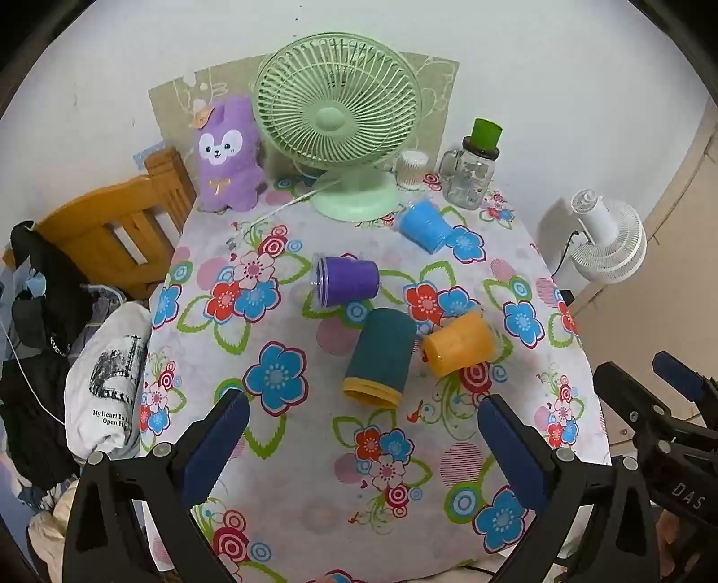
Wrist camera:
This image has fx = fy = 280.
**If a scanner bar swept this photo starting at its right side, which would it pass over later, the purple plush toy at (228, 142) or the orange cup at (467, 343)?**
The purple plush toy.

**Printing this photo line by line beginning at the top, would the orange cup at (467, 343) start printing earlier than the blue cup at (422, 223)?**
No.

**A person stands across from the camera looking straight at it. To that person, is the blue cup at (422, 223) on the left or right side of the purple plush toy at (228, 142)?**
Left.

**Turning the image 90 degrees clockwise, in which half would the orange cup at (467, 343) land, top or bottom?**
Bottom.

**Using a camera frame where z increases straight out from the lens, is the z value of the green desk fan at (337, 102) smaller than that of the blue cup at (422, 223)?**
Yes.

